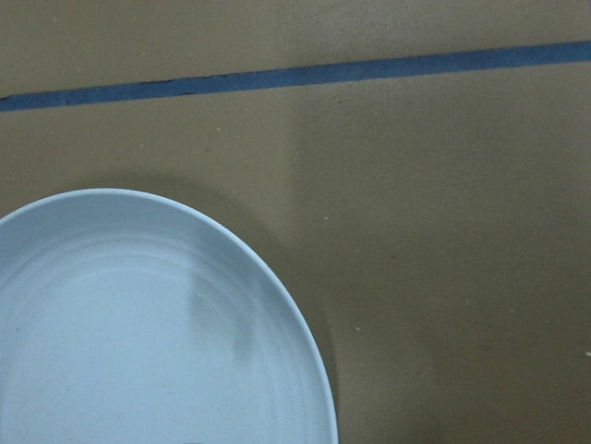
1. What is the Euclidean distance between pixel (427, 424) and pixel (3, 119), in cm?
29 cm
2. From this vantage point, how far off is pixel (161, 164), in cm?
23 cm
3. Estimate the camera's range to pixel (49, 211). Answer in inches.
9 in
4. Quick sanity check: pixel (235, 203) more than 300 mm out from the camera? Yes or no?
no
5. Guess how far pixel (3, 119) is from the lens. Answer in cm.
26 cm
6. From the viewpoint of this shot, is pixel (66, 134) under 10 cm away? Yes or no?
no
